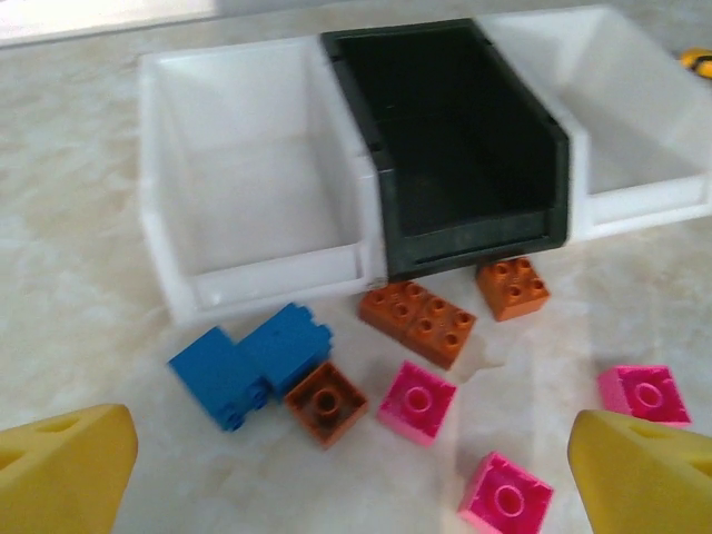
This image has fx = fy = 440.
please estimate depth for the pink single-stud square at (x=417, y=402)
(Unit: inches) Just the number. 9.0
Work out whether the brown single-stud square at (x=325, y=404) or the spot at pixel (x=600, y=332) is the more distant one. spot at pixel (x=600, y=332)
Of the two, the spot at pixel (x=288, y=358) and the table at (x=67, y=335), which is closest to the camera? spot at pixel (x=288, y=358)
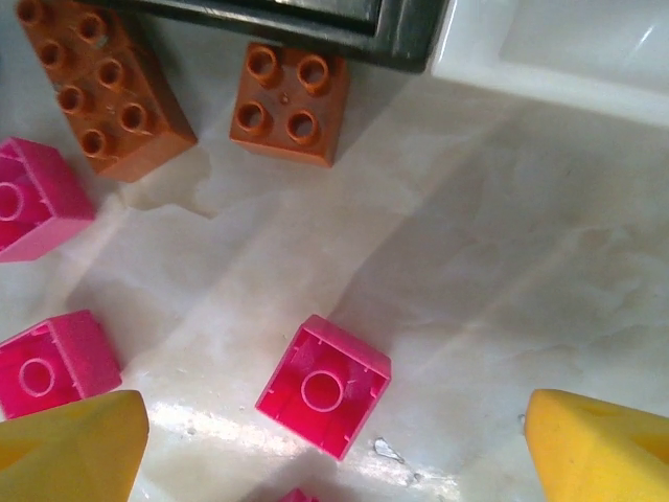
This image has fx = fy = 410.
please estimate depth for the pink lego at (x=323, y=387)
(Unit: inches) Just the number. 5.1
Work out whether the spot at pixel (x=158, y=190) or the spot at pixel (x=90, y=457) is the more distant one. spot at pixel (x=158, y=190)
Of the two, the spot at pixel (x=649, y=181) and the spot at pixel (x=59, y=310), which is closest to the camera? spot at pixel (x=649, y=181)
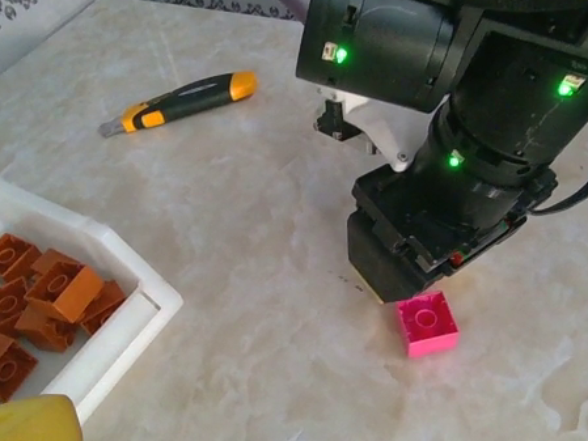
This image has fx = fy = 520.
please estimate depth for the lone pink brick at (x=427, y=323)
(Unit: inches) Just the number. 12.4
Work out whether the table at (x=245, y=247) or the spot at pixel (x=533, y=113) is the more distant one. table at (x=245, y=247)
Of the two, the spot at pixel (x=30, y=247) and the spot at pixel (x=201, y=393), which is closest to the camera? spot at pixel (x=201, y=393)
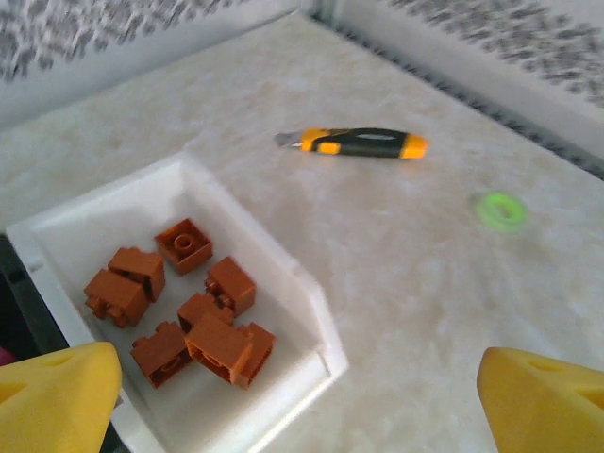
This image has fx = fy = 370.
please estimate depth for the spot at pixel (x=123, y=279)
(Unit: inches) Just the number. 9.7
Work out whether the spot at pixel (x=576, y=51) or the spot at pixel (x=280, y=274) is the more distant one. spot at pixel (x=576, y=51)
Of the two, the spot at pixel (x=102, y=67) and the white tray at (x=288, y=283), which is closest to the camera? white tray at (x=288, y=283)
